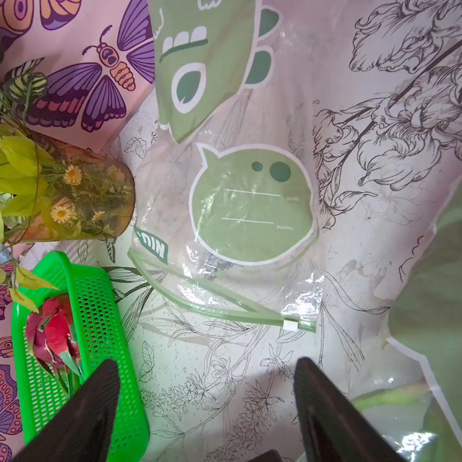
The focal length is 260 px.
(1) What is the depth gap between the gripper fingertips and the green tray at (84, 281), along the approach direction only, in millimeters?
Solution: 300 millimeters.
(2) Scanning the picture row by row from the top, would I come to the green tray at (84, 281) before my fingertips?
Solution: Yes.
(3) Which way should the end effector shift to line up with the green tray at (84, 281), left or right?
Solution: Left.
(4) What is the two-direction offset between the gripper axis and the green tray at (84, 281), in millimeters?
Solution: Left by 213 millimeters / down by 193 millimeters.
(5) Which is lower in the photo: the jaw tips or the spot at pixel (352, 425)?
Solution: The spot at pixel (352, 425).
